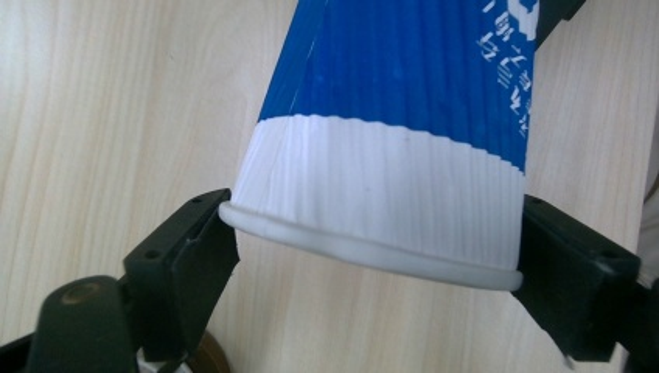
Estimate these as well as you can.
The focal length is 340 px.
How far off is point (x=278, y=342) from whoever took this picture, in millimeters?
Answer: 196 millimeters
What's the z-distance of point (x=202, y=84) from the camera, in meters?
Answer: 0.199 meters
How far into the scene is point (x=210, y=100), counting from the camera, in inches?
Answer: 7.8 inches
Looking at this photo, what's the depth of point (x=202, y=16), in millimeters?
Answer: 200 millimeters
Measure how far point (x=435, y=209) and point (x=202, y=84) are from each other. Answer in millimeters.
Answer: 179 millimeters
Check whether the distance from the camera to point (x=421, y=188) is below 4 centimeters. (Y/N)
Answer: N
